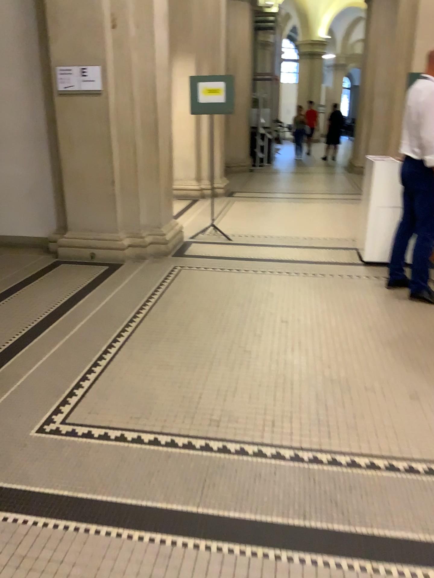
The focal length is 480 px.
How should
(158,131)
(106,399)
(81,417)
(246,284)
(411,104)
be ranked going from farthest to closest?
1. (158,131)
2. (246,284)
3. (411,104)
4. (106,399)
5. (81,417)

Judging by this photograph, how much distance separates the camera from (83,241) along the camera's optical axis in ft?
16.4

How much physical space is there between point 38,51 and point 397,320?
13.9 ft

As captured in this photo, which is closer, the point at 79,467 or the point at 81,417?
the point at 79,467

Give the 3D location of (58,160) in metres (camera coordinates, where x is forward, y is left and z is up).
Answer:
(4.99, 1.63, 1.27)

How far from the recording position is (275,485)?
1.96m

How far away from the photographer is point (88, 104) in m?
4.50

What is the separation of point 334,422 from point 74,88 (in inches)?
151

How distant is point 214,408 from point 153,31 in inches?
140

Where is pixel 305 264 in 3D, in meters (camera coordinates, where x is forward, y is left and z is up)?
(4.86, -0.90, 0.19)

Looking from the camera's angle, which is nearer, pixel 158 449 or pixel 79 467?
pixel 79 467

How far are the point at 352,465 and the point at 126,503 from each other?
0.96m

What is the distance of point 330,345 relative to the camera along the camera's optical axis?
317cm

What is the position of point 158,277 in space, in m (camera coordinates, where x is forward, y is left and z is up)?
(4.40, 0.53, 0.05)

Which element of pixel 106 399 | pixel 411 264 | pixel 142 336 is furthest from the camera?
pixel 411 264

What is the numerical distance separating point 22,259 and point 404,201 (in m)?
3.65

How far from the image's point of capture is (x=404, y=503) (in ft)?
6.12

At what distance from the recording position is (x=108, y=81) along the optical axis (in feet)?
14.7

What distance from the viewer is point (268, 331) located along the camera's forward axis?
3367 millimetres

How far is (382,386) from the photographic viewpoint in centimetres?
270

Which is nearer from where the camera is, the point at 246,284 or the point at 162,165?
the point at 246,284

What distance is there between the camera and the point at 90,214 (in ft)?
16.0

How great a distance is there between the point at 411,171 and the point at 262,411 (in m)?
2.34
